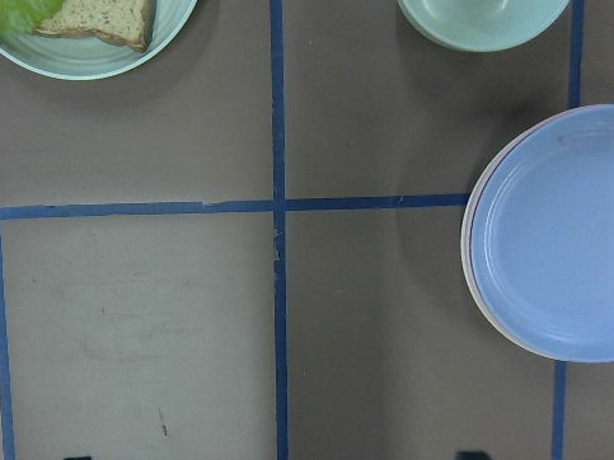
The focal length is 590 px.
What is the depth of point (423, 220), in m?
0.495
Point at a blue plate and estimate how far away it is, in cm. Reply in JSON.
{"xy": [549, 216], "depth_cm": 48.4}
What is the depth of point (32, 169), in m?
0.493
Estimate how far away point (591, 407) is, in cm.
51.3
